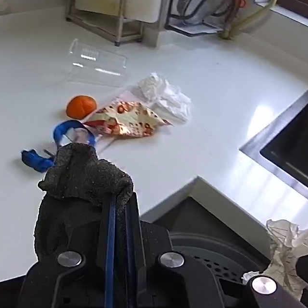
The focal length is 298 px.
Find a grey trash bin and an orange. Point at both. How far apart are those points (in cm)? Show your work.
Grey trash bin: pixel (216, 255), depth ≈ 35.2 cm
Orange: pixel (81, 106), depth ≈ 40.2 cm
Offset in the image plane ≈ 26.8 cm
Depth offset = 40.2 - 35.2 = 5.0 cm
Total distance = √(offset in the image plane² + depth offset²) = √(26.8² + 5.0²) = 27.3 cm
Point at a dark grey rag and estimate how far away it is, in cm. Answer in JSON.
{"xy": [85, 190], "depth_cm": 12.7}
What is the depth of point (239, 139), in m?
0.423
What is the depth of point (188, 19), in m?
0.681
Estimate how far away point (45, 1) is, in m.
0.720
